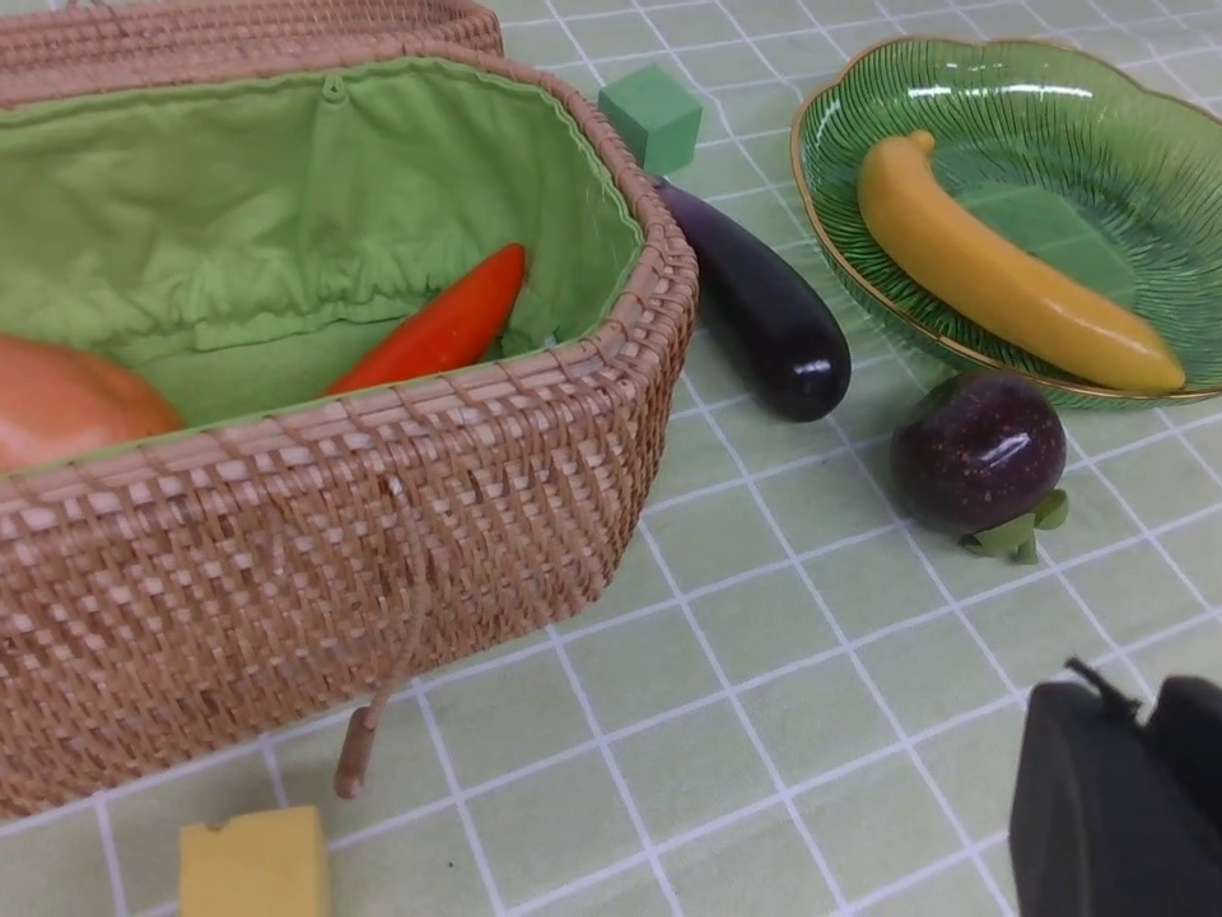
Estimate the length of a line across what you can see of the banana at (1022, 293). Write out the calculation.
Real size ≈ 16.6 cm
Edges: (865, 157), (1133, 390)
Apparent size = √((1133 − 865)² + (390 − 157)²) = 355 px
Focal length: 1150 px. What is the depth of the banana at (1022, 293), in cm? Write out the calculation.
Depth = focal length × real size ÷ apparent size = 1150 × 16.6 ÷ 355 = 53.8 cm
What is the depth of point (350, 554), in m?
0.307
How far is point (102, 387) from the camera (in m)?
0.343
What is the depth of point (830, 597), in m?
0.427
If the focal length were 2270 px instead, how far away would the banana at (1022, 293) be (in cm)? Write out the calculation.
Depth = focal length × real size ÷ apparent size = 2270 × 16.6 ÷ 355 = 106.1 cm
